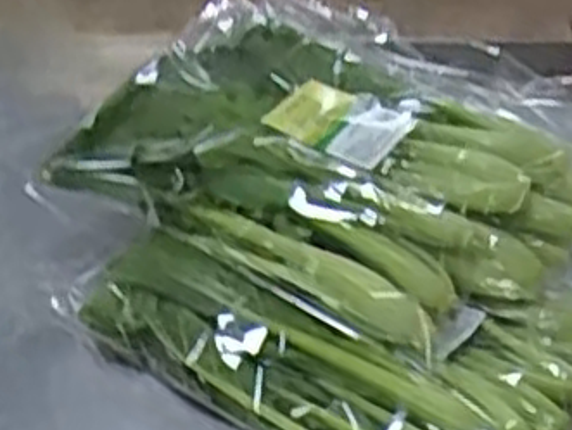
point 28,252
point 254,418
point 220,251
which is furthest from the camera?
point 28,252

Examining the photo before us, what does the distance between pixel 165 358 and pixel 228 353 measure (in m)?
0.045

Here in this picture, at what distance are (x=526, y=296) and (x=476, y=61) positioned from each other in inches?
8.66

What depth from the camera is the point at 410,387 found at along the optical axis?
675mm

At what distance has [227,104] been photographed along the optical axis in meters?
0.816

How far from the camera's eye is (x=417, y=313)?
0.698 m

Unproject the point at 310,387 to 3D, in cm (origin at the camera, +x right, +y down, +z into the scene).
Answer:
(1.5, 10.8, 69.3)

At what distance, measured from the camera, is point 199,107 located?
82.2 centimetres

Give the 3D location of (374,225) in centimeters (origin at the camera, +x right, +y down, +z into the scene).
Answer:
(5.7, 0.7, 72.2)

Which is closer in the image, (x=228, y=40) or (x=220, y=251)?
(x=220, y=251)

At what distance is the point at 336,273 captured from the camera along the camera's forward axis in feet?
2.363

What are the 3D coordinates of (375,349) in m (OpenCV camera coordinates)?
(0.056, 0.084, 0.696)

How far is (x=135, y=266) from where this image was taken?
2.545ft

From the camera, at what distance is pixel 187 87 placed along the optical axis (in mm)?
834

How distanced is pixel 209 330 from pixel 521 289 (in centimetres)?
20.6

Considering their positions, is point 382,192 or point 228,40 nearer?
point 382,192

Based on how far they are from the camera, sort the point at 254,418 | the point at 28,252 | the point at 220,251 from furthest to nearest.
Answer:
the point at 28,252 → the point at 220,251 → the point at 254,418

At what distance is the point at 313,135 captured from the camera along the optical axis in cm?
76.5

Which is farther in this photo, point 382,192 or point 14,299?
point 14,299

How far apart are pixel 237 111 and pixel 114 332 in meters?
0.185

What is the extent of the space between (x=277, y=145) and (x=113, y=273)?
14.5 cm

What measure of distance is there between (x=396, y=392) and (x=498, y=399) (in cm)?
6.1

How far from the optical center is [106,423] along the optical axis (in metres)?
0.714
